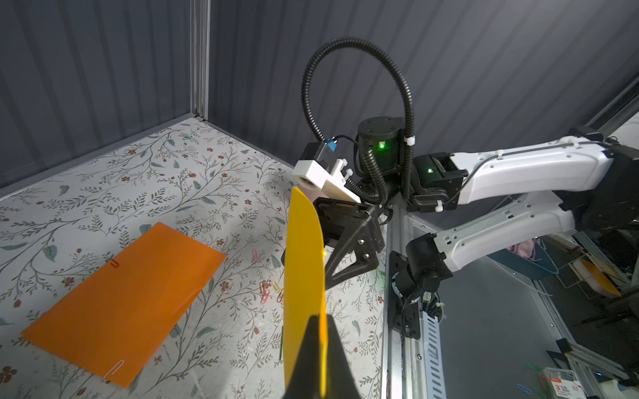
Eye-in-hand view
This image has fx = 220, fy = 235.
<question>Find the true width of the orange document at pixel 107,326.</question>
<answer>149 mm.</answer>
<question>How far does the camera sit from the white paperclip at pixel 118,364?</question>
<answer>291 mm.</answer>
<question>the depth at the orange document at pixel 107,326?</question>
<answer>313 mm.</answer>
